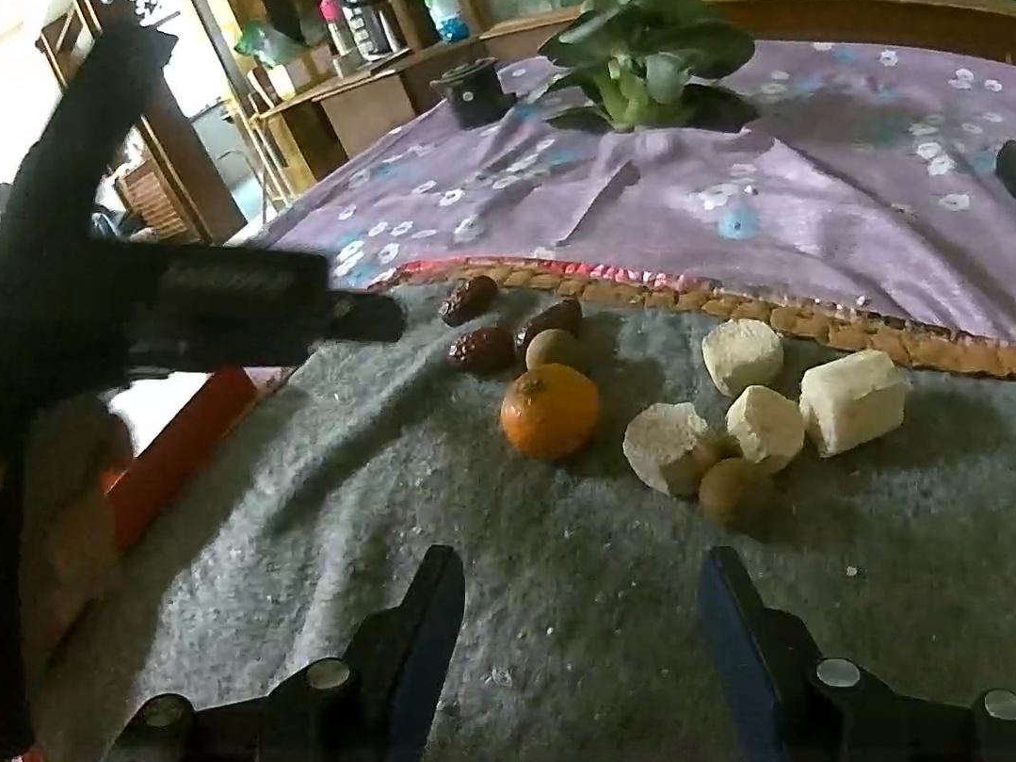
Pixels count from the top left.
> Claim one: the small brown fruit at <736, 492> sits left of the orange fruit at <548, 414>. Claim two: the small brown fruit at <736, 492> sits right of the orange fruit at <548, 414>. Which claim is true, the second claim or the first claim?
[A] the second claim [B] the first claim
A
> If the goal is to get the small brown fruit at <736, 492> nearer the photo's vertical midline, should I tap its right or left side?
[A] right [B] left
A
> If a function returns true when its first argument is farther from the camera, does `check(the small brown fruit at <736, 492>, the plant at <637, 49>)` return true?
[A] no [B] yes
A
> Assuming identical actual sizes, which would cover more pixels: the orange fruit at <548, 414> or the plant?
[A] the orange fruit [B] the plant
A
